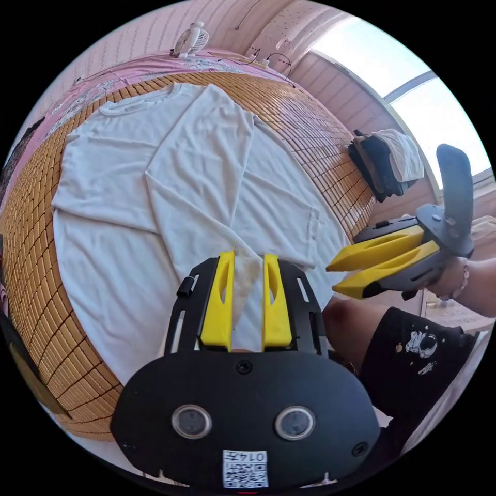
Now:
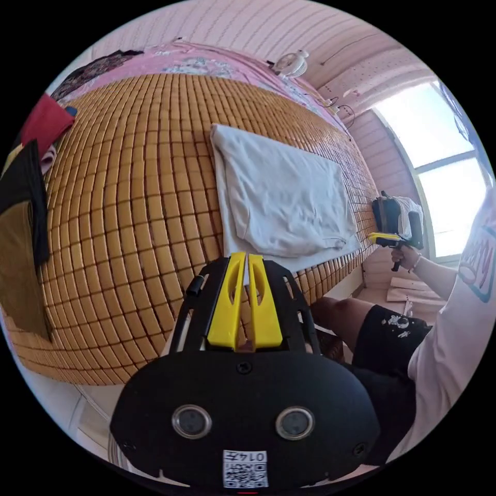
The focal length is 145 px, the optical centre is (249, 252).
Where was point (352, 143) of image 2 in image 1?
[297, 89]
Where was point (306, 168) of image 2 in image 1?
[193, 148]
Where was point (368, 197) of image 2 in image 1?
[340, 143]
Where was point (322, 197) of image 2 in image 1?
[237, 180]
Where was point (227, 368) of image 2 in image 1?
on the gripper
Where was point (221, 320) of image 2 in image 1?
moved
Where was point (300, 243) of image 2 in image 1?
hidden
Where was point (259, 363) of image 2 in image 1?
on the gripper
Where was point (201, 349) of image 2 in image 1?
on the gripper
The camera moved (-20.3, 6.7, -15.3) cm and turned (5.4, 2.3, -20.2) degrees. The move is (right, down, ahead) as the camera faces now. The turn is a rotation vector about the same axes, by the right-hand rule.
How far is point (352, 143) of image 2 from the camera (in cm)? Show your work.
In image 1: (297, 89)
Lens distortion: too large to triangulate
Depth by eye ≈ 74.3 cm
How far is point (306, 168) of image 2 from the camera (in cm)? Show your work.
In image 1: (193, 148)
Lens distortion: too large to triangulate
Depth by eye ≈ 36.4 cm
